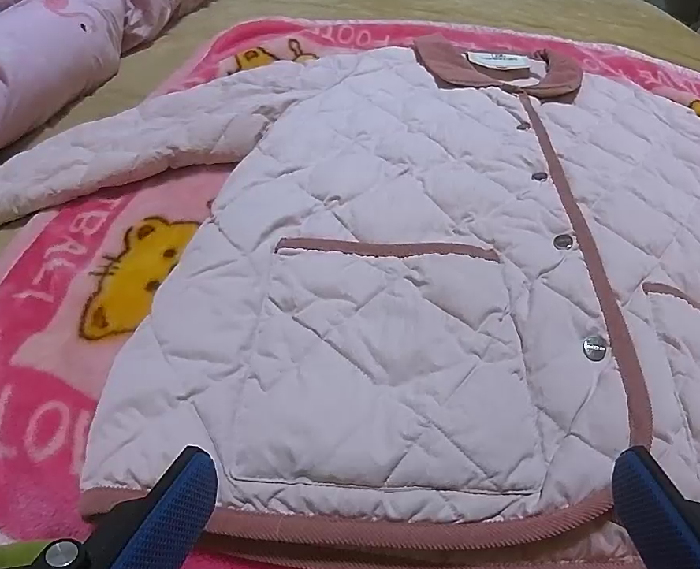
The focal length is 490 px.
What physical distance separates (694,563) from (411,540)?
0.471 ft

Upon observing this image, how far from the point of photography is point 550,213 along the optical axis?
34.3cm

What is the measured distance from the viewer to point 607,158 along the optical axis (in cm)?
41.5

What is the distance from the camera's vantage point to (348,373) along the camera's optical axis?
23.5 cm

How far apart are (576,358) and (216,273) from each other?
0.707 feet

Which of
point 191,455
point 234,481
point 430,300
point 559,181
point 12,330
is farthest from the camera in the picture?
point 559,181

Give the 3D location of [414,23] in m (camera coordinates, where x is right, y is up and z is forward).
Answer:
(0.102, 0.473, 0.781)

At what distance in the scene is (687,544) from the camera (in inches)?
2.43

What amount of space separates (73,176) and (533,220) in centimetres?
45.5

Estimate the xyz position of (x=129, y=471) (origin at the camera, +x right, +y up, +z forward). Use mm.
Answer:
(-107, -85, 202)

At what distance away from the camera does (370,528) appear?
7.36 inches

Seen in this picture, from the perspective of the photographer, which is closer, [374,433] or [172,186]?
[374,433]

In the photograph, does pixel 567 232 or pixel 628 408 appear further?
pixel 567 232

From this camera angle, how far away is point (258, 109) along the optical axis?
47.9cm

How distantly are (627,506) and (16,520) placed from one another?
307 millimetres

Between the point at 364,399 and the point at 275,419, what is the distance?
0.141ft

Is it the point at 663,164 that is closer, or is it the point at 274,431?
the point at 274,431

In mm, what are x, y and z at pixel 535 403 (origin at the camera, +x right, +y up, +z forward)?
(89, -57, 218)

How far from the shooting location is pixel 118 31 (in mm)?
747

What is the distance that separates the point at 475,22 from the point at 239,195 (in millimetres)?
756

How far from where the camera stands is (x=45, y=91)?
597 mm

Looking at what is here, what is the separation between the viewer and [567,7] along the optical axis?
1.050 metres

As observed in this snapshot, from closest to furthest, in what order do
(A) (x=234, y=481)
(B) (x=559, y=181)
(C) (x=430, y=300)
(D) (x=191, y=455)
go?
1. (D) (x=191, y=455)
2. (A) (x=234, y=481)
3. (C) (x=430, y=300)
4. (B) (x=559, y=181)
